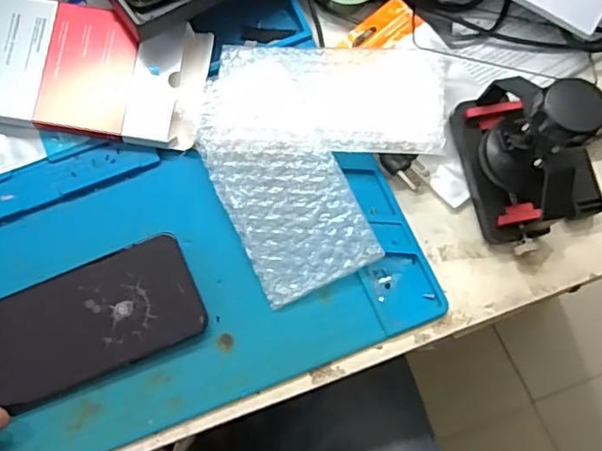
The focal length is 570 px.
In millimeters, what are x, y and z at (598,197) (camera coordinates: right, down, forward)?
(213, -20, 442)

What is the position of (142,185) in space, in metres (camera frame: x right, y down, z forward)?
(-0.122, -0.031, 0.428)

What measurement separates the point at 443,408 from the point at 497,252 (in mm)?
831

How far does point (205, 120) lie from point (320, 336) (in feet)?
0.59

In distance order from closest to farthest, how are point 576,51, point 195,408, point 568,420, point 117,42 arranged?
point 195,408 → point 117,42 → point 576,51 → point 568,420

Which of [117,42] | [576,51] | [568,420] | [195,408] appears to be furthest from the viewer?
[568,420]

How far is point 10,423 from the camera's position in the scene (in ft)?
1.21

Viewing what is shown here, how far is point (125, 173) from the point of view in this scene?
1.404 ft

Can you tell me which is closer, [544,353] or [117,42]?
[117,42]

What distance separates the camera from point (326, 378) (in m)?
0.40

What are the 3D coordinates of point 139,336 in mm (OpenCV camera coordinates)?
(-112, 77, 382)

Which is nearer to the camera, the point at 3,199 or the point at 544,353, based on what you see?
the point at 3,199

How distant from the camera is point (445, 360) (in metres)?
1.21

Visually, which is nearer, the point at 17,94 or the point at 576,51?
the point at 17,94

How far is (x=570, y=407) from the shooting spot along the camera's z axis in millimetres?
1208

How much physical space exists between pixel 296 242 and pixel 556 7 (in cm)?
27.4

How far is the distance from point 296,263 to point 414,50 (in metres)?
0.19

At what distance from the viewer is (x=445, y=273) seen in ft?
1.42

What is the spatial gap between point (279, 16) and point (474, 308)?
11.06 inches

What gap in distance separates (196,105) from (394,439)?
1.223ft

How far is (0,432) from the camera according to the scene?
1.201 feet

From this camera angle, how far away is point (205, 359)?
395mm

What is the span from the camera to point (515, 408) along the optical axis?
3.752ft
